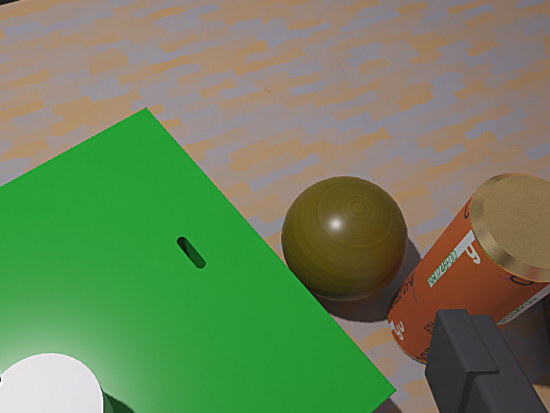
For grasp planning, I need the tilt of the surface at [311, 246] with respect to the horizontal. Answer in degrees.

roughly 52°

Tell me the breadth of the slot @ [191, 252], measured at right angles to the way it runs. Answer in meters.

roughly 0.006 metres

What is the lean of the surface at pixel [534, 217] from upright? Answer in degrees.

roughly 90°

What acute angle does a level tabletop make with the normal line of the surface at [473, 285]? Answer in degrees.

roughly 0°

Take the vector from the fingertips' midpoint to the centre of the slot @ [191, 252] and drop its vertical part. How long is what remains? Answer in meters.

roughly 0.091 metres

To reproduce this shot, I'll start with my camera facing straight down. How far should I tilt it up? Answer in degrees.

roughly 31°

